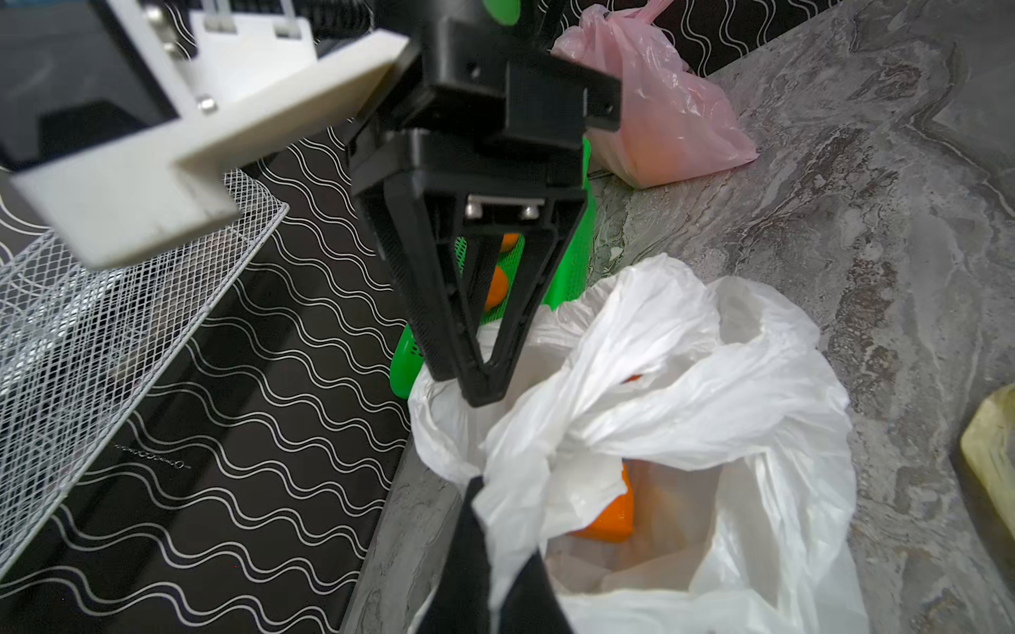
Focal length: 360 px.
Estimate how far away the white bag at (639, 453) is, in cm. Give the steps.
Physical size: about 15.2 cm
Endpoints: (434, 471), (846, 436)
Apparent size = sqrt((846 - 434)^2 + (471 - 436)^2) = 413 px
Depth = focal length * physical size / apparent size = 360 * 15.2 / 413 = 13.2 cm
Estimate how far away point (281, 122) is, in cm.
8.4
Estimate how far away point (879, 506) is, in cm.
21.0
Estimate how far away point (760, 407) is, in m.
0.122
